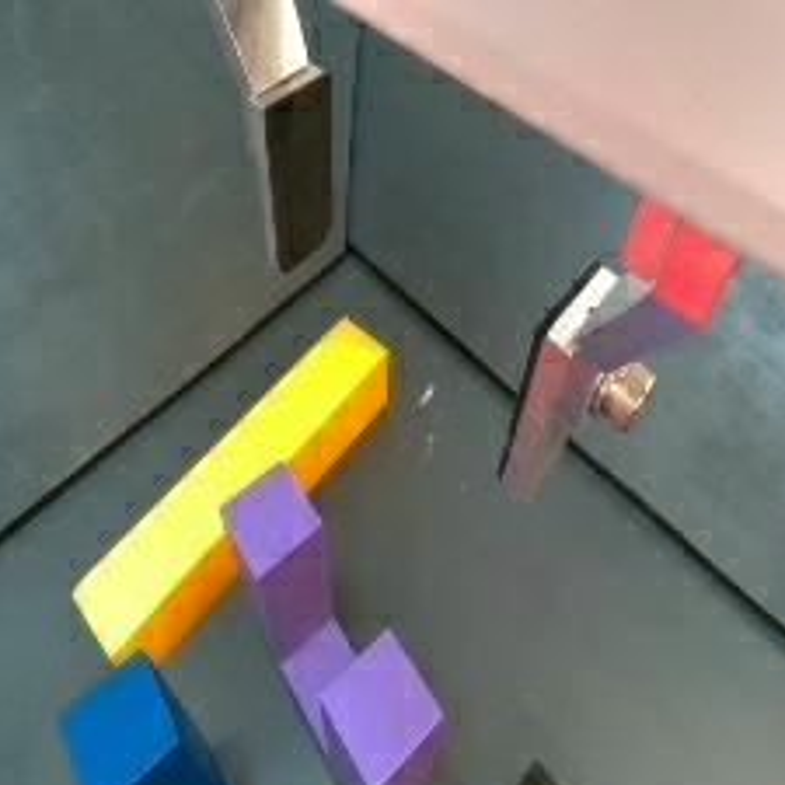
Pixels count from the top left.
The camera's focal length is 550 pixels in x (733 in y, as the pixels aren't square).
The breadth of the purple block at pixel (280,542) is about 3.3 centimeters.
